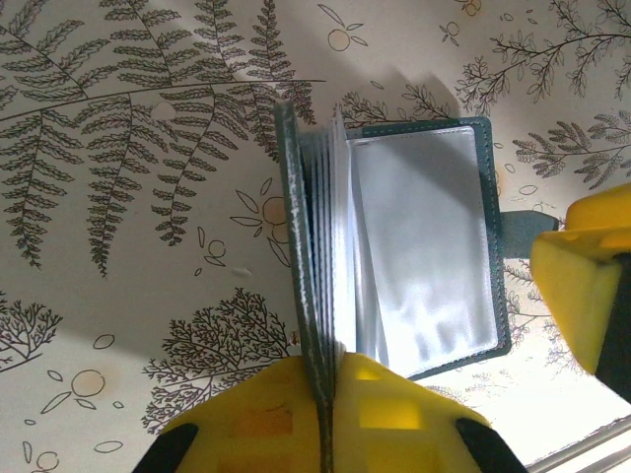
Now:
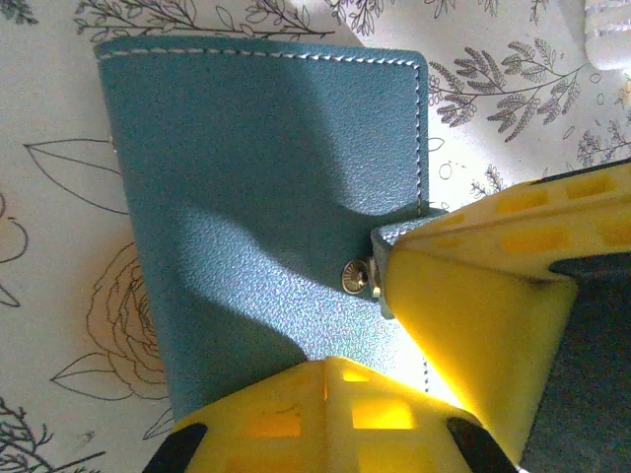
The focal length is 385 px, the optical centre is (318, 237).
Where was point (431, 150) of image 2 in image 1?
[526, 194]
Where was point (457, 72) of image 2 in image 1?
[550, 139]
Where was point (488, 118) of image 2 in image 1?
[575, 172]
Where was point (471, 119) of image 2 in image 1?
[560, 172]
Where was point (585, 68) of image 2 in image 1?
out of view
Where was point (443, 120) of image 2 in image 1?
[537, 173]
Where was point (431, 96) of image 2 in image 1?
[529, 156]
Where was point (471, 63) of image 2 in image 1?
[562, 132]
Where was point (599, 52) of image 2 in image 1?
out of view
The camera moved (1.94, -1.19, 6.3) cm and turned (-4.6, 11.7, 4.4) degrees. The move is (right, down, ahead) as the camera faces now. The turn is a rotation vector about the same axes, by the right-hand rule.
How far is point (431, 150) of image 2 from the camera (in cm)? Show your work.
Match in image 1: (526, 194)
Lens distortion: small
With the camera's turn undone = (526, 194) rotated by (4.6, -11.7, -4.4) degrees = (431, 155)
Parallax in y = 155 - 150 = 5 px, too small to triangulate
Depth by eye ≈ 12.7 cm
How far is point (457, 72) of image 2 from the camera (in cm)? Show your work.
Match in image 1: (550, 139)
Lens distortion: small
With the camera's turn undone = (550, 139) rotated by (4.6, -11.7, -4.4) degrees = (449, 102)
Parallax in y = 102 - 72 = 30 px
Pixels from centre = 102 - 237 = -135 px
Depth = (focal length · move down - pixels from centre · move ahead) / parallax = (385 · (-1.19) - (-135) · 6.3) / 30 = (-458.15 - (-850.5)) / 30 = 392.35 / 30 = 13.1 cm
